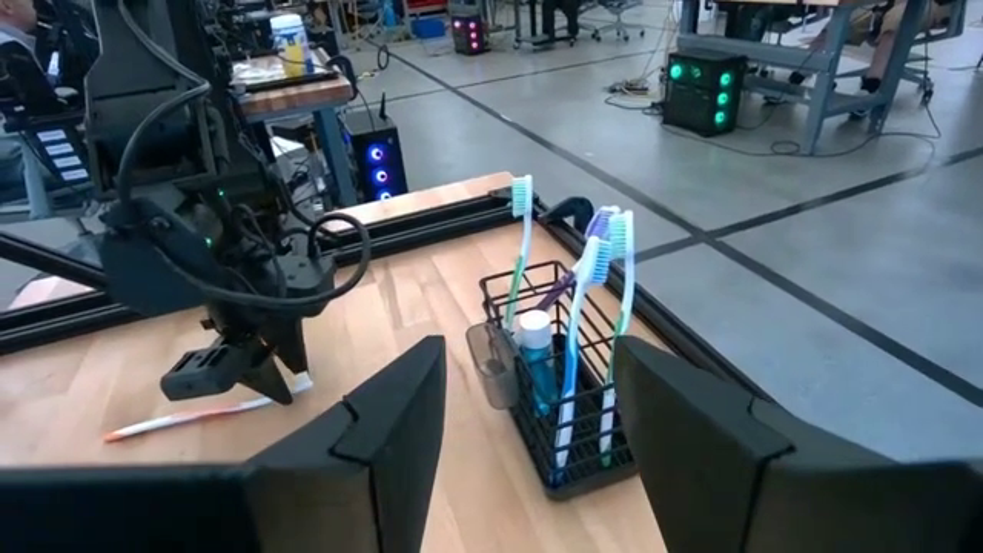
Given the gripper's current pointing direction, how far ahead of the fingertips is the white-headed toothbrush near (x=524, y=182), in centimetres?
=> 29.5 centimetres.
